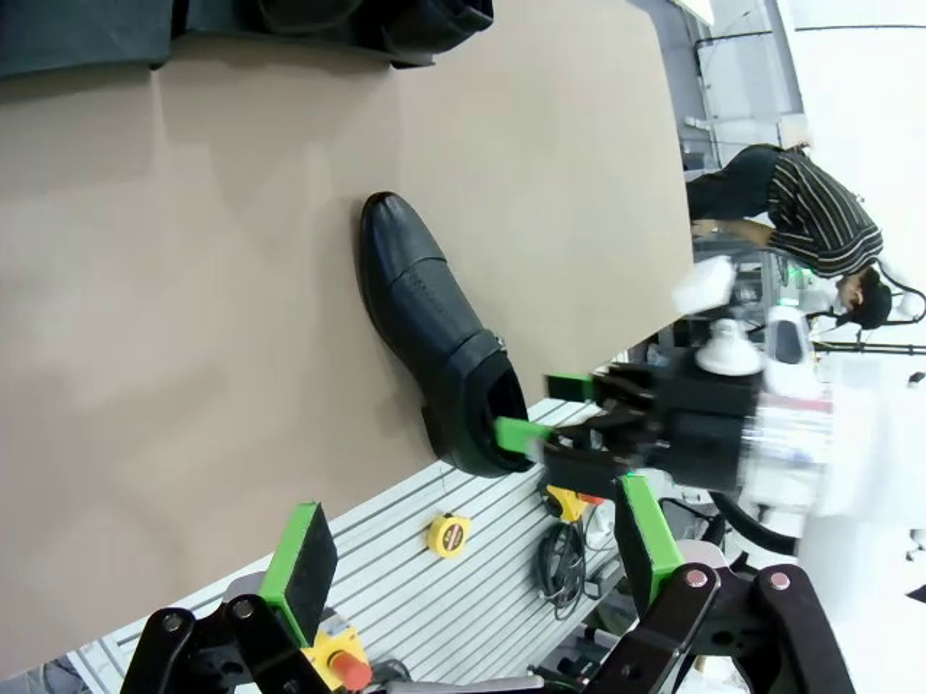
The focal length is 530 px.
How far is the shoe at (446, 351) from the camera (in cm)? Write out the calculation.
True size ≈ 26.1 cm
Edge pixels: (372, 196), (505, 473)
Size in pixels = √((505 - 372)² + (473 - 196)²) = 307 px
Depth = focal length × true size / size in pixels = 530 × 26.1 / 307 = 45.1 cm
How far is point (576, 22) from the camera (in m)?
0.646
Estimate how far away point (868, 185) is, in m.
2.540
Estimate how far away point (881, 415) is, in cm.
24.5
